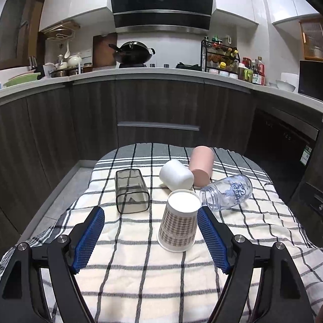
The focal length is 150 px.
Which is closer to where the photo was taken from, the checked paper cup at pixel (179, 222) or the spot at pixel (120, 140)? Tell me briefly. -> The checked paper cup at pixel (179, 222) is nearer.
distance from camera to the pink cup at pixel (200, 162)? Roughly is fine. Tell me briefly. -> The pink cup at pixel (200, 162) sits about 39 cm away.
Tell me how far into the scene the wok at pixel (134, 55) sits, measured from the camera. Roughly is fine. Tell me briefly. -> Looks like 97 cm.
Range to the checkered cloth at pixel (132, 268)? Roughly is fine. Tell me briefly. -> Roughly 20 cm.
